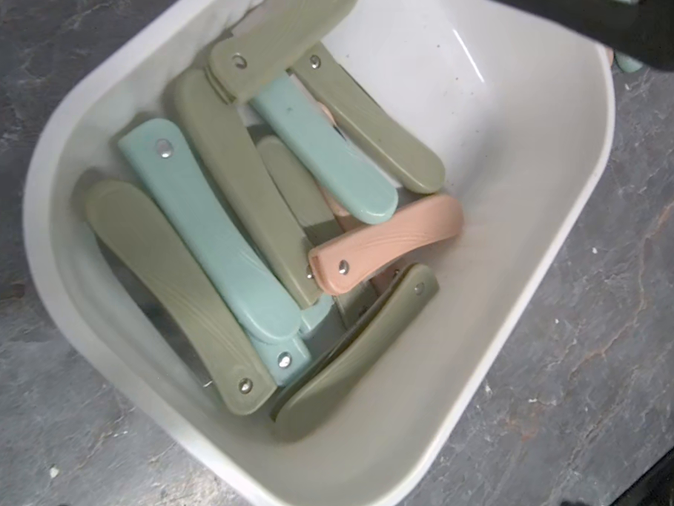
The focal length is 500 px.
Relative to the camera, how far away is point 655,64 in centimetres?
15.8

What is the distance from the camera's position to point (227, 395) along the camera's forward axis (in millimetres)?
191

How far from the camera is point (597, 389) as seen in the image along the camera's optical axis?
1.119 feet

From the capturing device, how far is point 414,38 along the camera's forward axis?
266mm

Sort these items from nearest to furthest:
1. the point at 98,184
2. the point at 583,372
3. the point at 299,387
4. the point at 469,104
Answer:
the point at 98,184
the point at 299,387
the point at 469,104
the point at 583,372

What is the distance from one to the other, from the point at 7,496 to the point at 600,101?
0.295 m

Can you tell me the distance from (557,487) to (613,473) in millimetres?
57

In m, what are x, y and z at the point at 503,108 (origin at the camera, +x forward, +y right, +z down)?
(0.290, 0.095, -0.078)

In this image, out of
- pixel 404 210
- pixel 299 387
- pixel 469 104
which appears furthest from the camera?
pixel 469 104

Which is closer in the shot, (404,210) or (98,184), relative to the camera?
(98,184)

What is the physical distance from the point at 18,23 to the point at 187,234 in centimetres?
9.5

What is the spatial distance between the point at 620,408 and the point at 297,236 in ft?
0.908

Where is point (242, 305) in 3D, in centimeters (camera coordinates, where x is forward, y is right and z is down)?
(19.4, -3.8, 1.9)

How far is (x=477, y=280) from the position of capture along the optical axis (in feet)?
0.771

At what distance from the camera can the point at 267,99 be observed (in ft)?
0.670

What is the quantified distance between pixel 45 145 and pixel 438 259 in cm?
18.8

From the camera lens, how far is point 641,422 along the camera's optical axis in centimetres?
36.5

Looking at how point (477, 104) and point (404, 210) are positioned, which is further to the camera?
point (477, 104)

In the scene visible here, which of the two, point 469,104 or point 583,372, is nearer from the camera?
point 469,104

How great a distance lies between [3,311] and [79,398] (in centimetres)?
4.0

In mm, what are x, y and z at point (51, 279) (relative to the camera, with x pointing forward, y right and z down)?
(125, -73, 6)

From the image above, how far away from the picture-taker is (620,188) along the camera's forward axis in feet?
1.178

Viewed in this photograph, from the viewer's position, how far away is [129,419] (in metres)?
0.193
